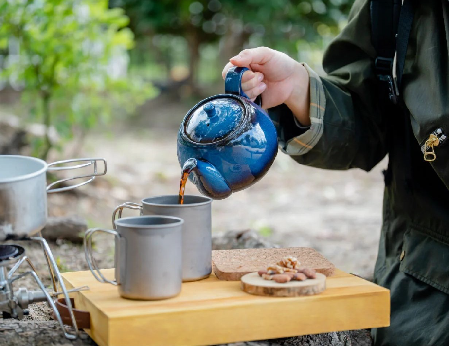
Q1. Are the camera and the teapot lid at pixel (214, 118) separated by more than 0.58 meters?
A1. yep

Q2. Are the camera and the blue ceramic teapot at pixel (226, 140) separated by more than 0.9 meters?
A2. yep

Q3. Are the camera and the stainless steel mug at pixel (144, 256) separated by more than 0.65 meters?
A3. yep

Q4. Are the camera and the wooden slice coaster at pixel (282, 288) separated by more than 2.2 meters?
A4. nope

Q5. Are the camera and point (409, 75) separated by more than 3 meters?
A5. nope

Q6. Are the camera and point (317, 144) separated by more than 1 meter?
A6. yep

